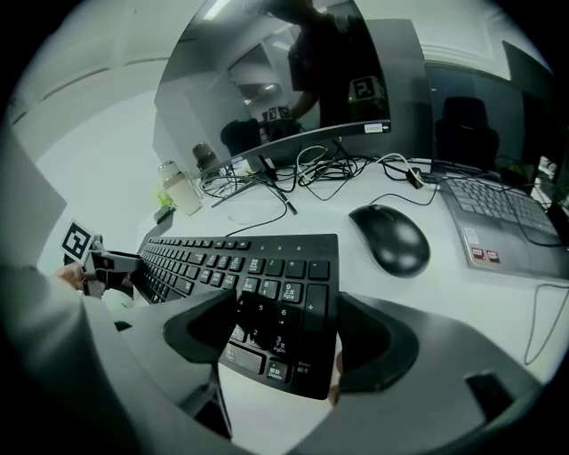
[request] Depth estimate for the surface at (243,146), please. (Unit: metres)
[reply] around 0.265 m
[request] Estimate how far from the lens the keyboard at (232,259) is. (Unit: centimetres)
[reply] around 12.3 cm
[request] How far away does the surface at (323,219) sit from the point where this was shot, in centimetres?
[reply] around 19.9 cm
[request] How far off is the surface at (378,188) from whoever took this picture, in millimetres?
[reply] around 214 mm
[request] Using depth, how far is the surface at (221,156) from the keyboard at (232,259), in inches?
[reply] around 12.8 in
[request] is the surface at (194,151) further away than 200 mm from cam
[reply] yep
